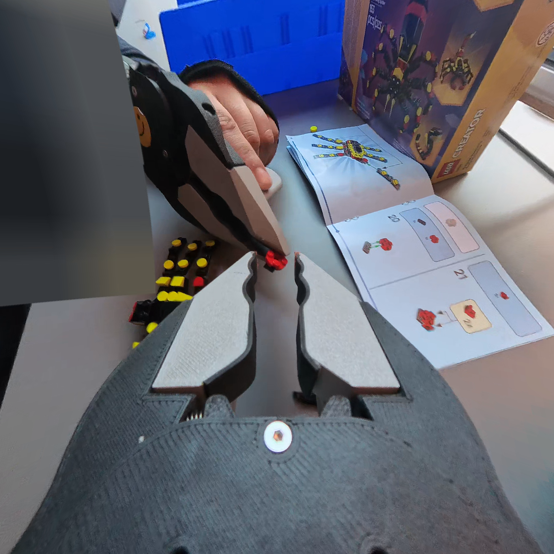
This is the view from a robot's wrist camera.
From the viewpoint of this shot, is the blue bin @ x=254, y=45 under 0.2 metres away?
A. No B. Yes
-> A.
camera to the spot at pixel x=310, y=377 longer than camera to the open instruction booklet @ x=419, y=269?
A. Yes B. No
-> B.
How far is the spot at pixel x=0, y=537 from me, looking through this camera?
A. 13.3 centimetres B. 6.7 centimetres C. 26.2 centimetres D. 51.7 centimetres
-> A.
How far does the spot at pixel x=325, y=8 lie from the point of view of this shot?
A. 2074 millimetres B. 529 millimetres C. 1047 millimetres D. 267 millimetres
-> D.
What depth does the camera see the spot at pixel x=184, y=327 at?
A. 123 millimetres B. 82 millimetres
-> B.
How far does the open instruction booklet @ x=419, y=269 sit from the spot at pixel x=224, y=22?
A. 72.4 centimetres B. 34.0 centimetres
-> B.
